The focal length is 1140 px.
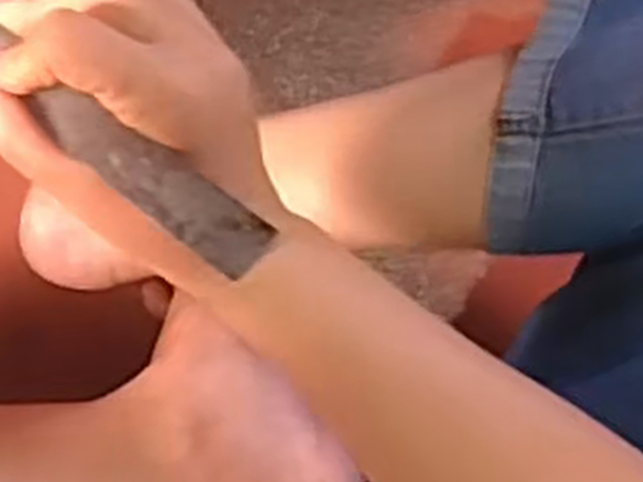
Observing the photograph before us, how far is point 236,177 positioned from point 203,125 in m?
0.02

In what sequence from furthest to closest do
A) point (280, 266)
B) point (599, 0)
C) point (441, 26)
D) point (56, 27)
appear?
point (441, 26) > point (599, 0) > point (280, 266) > point (56, 27)

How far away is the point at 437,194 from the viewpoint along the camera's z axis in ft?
1.57

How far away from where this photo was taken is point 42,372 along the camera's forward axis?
0.60 m

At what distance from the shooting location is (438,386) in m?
0.38

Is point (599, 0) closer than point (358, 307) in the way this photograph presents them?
No

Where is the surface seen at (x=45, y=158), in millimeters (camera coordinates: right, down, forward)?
(-91, -27, 374)

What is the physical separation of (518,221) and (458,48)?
0.499 ft

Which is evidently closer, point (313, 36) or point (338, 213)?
point (338, 213)

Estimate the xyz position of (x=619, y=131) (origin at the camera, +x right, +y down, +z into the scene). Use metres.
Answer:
(0.111, -0.041, 0.432)

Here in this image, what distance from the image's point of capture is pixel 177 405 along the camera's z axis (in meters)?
0.48

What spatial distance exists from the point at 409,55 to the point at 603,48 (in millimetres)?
163

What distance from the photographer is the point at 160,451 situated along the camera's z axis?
1.547ft

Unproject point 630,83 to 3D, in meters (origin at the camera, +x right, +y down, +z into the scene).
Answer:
(0.116, -0.059, 0.436)

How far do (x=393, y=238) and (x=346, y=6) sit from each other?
166mm

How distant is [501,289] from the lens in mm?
603

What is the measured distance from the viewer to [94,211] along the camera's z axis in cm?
38.2

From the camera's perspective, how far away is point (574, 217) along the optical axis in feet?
1.48

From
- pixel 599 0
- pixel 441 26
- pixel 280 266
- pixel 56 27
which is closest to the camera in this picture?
pixel 56 27

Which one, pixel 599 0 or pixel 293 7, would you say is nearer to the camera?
pixel 599 0

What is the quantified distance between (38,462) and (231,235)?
0.16 meters

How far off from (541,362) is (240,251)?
17.2 centimetres

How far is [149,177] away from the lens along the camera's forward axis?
364 mm
